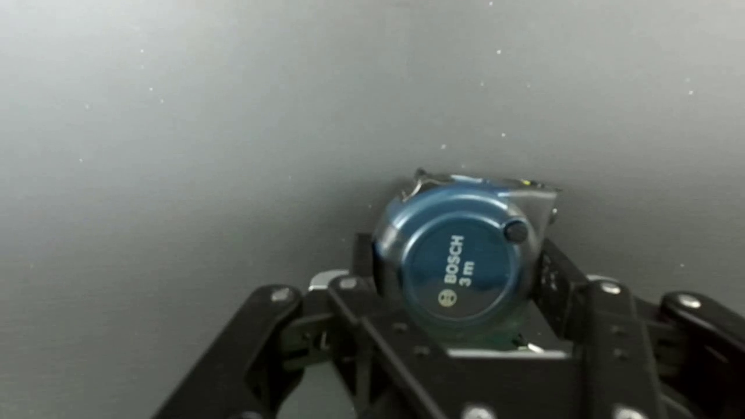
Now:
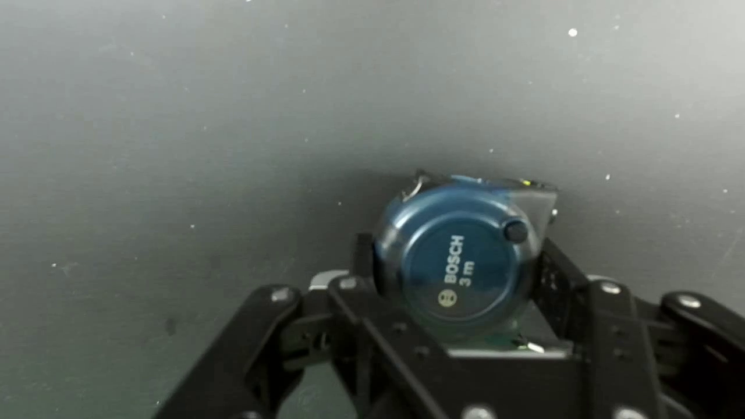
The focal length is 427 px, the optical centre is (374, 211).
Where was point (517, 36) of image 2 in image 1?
[699, 163]
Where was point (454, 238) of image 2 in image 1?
moved
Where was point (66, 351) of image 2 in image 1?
out of view
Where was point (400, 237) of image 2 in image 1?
moved
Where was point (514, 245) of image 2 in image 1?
moved
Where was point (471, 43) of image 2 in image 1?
[656, 176]
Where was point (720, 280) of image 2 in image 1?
out of view
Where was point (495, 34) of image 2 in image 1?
[678, 165]
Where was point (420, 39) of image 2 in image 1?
[607, 182]
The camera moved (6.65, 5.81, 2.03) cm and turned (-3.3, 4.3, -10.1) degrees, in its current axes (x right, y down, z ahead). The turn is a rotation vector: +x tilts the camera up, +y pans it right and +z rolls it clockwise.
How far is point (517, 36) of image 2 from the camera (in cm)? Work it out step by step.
Same point in image 1: (699, 163)
Lens distortion: small
Corrected for the turn = (699, 163) rotated by (3.3, -4.3, 10.1) degrees = (658, 194)
Shift in y = 194 − 36 = 158 px
Pixels from centre = 194 − 211 = -17 px
Depth = (focal length × move down − pixels from centre × move ahead) ÷ shift = (427 × 5.81 − (-17) × 2.03) ÷ 158 = (2480.87 − (-34.51)) ÷ 158 = 2515.38 ÷ 158 = 15.9 cm
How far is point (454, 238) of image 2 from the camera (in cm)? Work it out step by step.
Same point in image 1: it moved, so can't triangulate
Depth ≈ 14.4 cm
